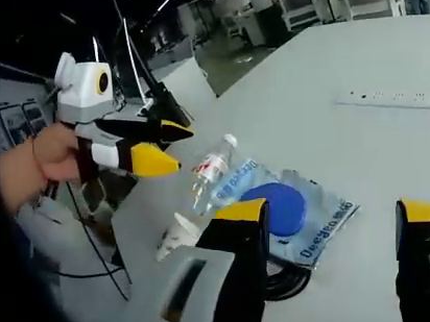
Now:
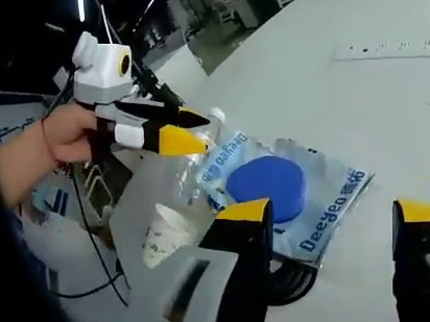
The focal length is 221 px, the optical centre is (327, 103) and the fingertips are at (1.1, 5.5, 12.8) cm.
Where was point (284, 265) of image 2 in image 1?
[285, 269]
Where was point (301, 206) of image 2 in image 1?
[301, 225]
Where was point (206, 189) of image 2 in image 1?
[219, 205]
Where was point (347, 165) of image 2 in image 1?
[339, 196]
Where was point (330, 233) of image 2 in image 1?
[323, 245]
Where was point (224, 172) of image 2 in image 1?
[237, 192]
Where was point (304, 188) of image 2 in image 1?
[305, 212]
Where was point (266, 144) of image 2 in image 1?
[274, 172]
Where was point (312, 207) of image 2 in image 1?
[310, 227]
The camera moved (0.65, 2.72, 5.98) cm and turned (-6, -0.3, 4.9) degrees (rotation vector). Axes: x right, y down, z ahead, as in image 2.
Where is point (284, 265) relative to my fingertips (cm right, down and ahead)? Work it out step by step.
Match in image 1: (285, 269)
Lens distortion: too large to triangulate
Depth ≈ 15.5 cm
Right of the camera ≈ -3.8 cm
Down from the camera ≈ 14.5 cm
From the fingertips = (right, down, depth) - fingertips = (-3.8, 14.5, 15.5) - (1.1, 5.5, 12.8) = (-4.9, 9.0, 2.7) cm
Between the fingers? no
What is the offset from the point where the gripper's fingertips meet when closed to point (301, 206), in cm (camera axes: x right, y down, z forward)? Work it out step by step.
Match in image 1: (301, 225)
Lens distortion: too large to triangulate
Depth ≈ 18.4 cm
Right of the camera ≈ -2.4 cm
Down from the camera ≈ 9.5 cm
From the fingertips = (right, down, depth) - fingertips = (-2.4, 9.5, 18.4) - (1.1, 5.5, 12.8) = (-3.5, 4.0, 5.6) cm
Between the fingers? no
